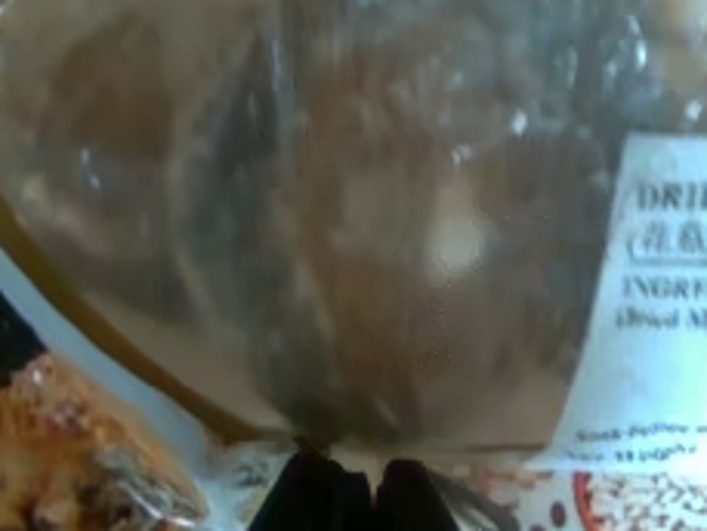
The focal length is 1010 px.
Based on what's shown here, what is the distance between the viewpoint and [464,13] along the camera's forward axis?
10.8 centimetres

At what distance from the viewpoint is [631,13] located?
0.357ft

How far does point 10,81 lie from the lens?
0.111m

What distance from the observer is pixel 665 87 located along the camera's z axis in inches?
4.30

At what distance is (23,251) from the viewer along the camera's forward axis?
0.374ft
